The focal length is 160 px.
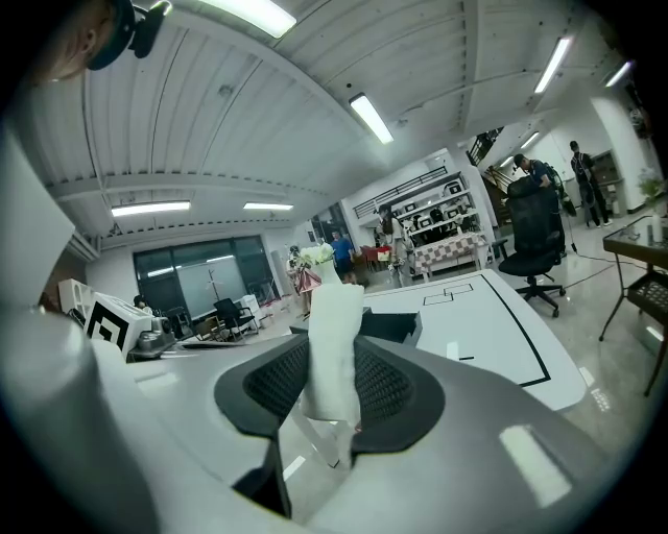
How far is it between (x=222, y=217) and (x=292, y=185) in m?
1.986

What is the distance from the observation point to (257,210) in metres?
3.889

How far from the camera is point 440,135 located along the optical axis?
258.5 centimetres

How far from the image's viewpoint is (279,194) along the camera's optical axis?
3173mm

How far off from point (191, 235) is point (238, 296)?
2148 millimetres

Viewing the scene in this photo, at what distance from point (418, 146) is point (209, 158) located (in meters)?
4.216

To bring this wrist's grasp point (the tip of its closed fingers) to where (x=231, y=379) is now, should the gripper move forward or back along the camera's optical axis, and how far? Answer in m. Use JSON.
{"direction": "back", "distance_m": 0.053}

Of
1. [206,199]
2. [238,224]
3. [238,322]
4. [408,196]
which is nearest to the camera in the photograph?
[206,199]

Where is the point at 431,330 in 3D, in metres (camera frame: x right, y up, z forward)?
(0.239, -0.167, 0.330)

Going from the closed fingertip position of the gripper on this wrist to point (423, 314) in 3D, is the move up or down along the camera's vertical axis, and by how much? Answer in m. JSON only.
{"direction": "down", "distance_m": 0.104}

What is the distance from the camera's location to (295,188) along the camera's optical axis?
137.44 inches

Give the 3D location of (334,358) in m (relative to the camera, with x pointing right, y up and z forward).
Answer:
(0.001, -0.059, 0.087)

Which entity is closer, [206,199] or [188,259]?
[206,199]

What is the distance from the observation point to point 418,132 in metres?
2.473

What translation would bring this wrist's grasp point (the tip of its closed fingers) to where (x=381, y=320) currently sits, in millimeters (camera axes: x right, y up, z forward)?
(144, -115, 315)

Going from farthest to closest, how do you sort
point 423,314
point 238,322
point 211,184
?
point 238,322
point 211,184
point 423,314

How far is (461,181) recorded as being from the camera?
268.2 centimetres

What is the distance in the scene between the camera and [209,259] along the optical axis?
12.242 feet

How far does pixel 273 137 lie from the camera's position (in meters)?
1.813

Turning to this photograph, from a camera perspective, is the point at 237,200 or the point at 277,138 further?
the point at 237,200

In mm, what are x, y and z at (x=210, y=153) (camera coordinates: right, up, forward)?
(-1693, 1488, 1574)

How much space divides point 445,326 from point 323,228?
5045 mm

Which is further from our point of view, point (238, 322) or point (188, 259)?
point (188, 259)

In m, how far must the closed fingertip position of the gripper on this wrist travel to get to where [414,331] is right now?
0.289

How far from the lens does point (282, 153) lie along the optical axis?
223.6cm

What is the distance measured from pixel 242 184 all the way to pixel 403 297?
122.00 inches

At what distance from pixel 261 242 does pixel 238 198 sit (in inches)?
86.42
